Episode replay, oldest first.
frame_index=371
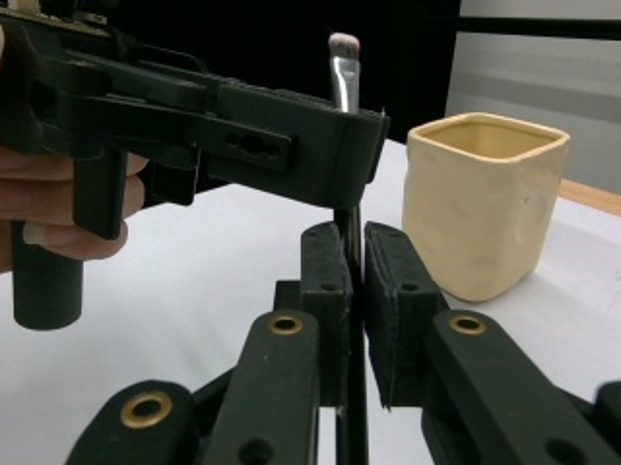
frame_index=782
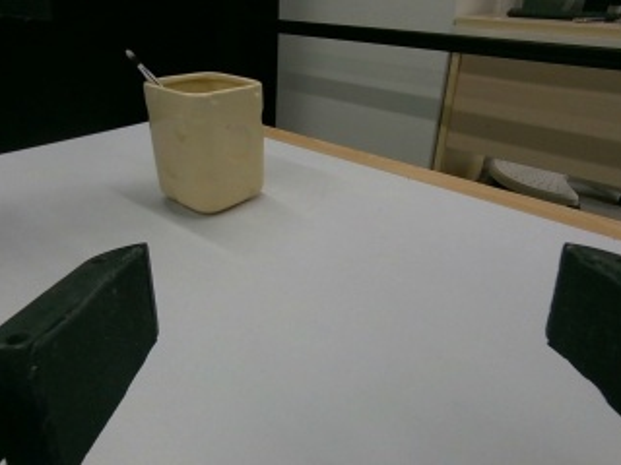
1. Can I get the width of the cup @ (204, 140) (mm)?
99
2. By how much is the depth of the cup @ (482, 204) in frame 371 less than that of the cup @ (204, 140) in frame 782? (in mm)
93
